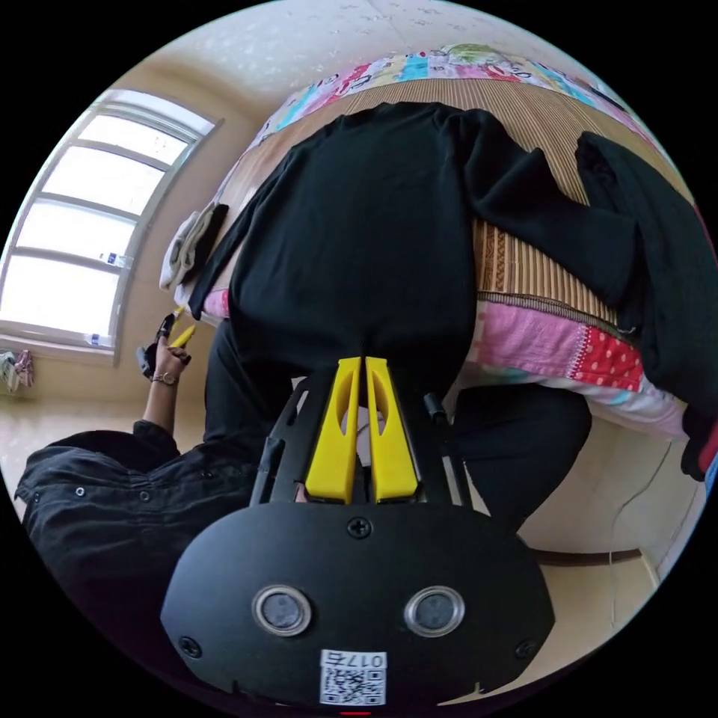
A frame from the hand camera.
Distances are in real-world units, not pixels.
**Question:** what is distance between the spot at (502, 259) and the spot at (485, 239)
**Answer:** 0.9 inches

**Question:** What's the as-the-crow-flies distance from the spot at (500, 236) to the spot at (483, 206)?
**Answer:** 1.3 inches

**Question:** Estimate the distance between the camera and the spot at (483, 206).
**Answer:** 5.2 inches

